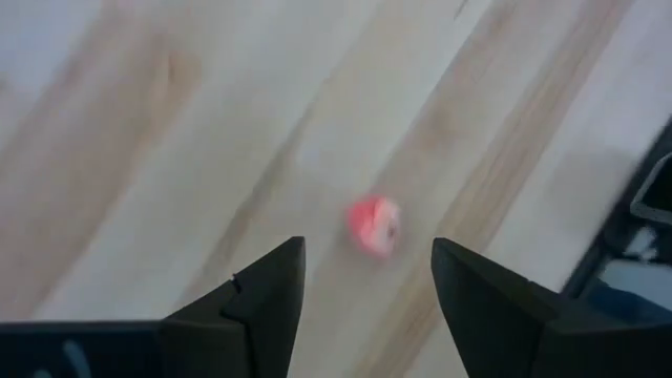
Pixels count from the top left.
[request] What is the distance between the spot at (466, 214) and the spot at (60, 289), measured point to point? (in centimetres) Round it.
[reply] About 21 centimetres.
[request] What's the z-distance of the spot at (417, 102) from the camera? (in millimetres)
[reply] About 188 millimetres.
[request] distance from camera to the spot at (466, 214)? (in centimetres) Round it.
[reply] About 20 centimetres.
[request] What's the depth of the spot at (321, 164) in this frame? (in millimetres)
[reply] About 177 millimetres.
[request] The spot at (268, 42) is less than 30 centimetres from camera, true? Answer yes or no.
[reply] Yes.
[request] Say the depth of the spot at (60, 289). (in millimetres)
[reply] About 154 millimetres.
